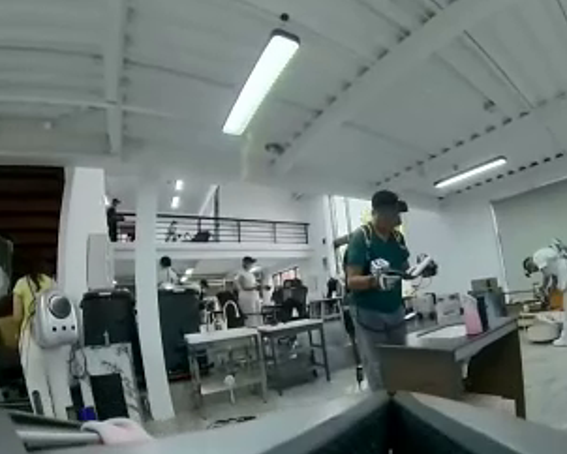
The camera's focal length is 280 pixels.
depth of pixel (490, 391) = 132 cm.
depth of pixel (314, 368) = 360 cm.
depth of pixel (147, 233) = 321 cm.
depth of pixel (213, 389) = 284 cm.
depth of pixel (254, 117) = 303 cm.
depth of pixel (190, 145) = 353 cm.
